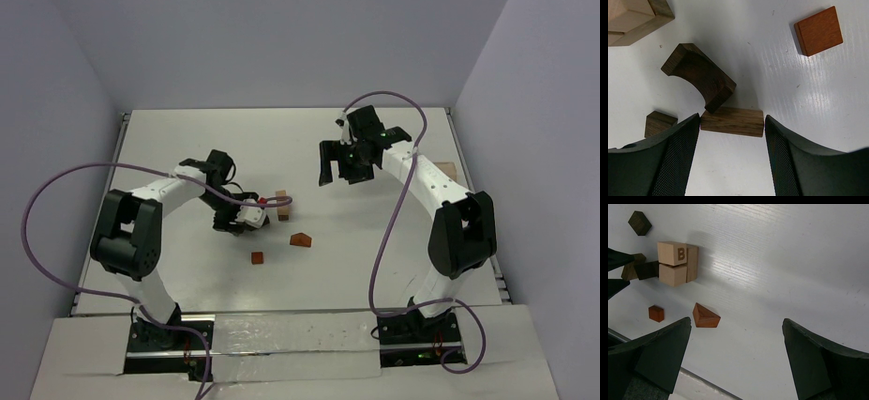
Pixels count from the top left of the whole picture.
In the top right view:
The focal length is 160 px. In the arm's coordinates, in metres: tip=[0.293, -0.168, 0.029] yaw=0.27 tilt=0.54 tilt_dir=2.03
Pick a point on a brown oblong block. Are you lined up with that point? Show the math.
Brown oblong block: pixel (732, 121)
Going straight down, the gripper lands at: (731, 117)
Error right in the picture ≈ 0.002 m
Error up in the picture ≈ -0.001 m
Picture right, in the arm's axes = (cos(yaw), sin(yaw)) = (cos(0.27), sin(0.27)) = (0.964, 0.267)
Picture up, in the arm's axes = (-sin(yaw), cos(yaw)) = (-0.267, 0.964)
Move = error right * picture right + error up * picture up = 0.002 * (0.964, 0.267) + (-0.001) * (-0.267, 0.964) = (0.002, 0.000) m
Goal = tip + move = (0.293, -0.168) + (0.002, 0.000) = (0.295, -0.168) m
Distance to move = sqrt(0.002^2 + 0.000^2) = 0.002 m
Lined up (within 0.02 m)? 0.002 < 0.02, so yes
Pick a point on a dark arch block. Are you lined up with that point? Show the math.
Dark arch block: pixel (699, 75)
Going straight down, the gripper lands at: (731, 117)
Error right in the picture ≈ -0.034 m
Error up in the picture ≈ 0.036 m
Picture right, in the arm's axes = (cos(yaw), sin(yaw)) = (cos(0.27), sin(0.27)) = (0.964, 0.267)
Picture up, in the arm's axes = (-sin(yaw), cos(yaw)) = (-0.267, 0.964)
Move = error right * picture right + error up * picture up = -0.034 * (0.964, 0.267) + 0.036 * (-0.267, 0.964) = (-0.042, 0.026) m
Goal = tip + move = (0.293, -0.168) + (-0.042, 0.026) = (0.251, -0.142) m
Distance to move = sqrt((-0.042)^2 + 0.026^2) = 0.049 m
Lined up (within 0.02 m)? 0.049 >= 0.02, so no
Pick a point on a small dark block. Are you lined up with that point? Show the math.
Small dark block: pixel (659, 123)
Going straight down, the gripper lands at: (731, 117)
Error right in the picture ≈ -0.081 m
Error up in the picture ≈ -0.017 m
Picture right, in the arm's axes = (cos(yaw), sin(yaw)) = (cos(0.27), sin(0.27)) = (0.964, 0.267)
Picture up, in the arm's axes = (-sin(yaw), cos(yaw)) = (-0.267, 0.964)
Move = error right * picture right + error up * picture up = -0.081 * (0.964, 0.267) + (-0.017) * (-0.267, 0.964) = (-0.074, -0.038) m
Goal = tip + move = (0.293, -0.168) + (-0.074, -0.038) = (0.219, -0.206) m
Distance to move = sqrt((-0.074)^2 + (-0.038)^2) = 0.083 m
Lined up (within 0.02 m)? 0.083 >= 0.02, so no
